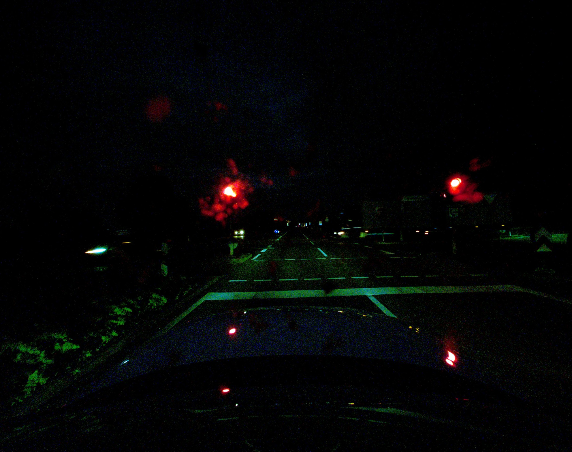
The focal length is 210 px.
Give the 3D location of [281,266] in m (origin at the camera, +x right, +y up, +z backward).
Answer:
(-0.32, -1.56, -8.20)

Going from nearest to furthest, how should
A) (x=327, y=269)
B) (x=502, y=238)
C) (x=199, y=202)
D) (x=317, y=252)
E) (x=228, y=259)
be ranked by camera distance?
(x=327, y=269), (x=228, y=259), (x=317, y=252), (x=502, y=238), (x=199, y=202)

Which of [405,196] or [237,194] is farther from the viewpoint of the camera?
[405,196]

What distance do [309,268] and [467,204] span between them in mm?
23395

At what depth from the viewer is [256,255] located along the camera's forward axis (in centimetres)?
1124

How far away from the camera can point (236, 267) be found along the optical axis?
8.22 m

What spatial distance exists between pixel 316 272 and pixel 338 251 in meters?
5.69

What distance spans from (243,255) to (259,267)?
9.20 ft

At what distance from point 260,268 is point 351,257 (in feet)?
15.1

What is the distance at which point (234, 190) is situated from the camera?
11.0 metres

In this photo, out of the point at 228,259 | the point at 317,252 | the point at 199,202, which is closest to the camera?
the point at 228,259

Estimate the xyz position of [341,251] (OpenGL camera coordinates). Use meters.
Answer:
(2.97, -1.54, -12.30)

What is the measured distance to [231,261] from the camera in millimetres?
9142

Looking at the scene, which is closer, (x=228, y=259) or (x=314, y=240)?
(x=228, y=259)

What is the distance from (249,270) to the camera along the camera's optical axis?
7.52m

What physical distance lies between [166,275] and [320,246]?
12134 mm

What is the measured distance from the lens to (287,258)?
32.8 feet

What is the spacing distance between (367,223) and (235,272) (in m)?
17.5

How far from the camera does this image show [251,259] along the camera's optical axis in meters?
9.97

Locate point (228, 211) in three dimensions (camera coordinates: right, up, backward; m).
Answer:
(-3.14, 0.68, -10.92)

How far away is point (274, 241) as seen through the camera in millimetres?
22705

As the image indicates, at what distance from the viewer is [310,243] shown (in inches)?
714

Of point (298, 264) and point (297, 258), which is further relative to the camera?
point (297, 258)
